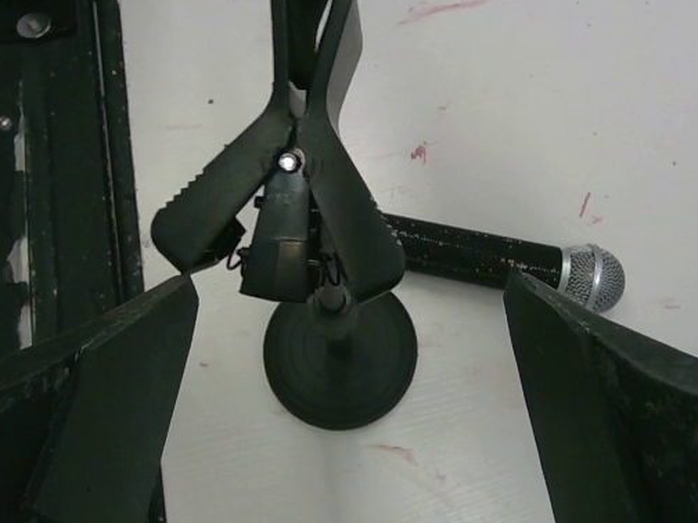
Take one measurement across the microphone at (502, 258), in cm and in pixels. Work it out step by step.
Physical size ≈ 3.6 cm
Opposite edges: (496, 288), (507, 238)
Size in the image = √((507 − 496)² + (288 − 238)²) = 51 px
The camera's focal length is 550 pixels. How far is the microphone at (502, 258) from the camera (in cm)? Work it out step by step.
Distance from the camera = focal length × physical size / size in the image = 550 × 3.6 / 51 = 38.8 cm
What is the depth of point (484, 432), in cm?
37.6
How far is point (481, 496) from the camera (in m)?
0.361
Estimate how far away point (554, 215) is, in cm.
43.9
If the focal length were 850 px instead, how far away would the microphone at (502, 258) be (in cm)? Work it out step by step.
Distance from the camera = focal length × physical size / size in the image = 850 × 3.6 / 51 = 60.0 cm
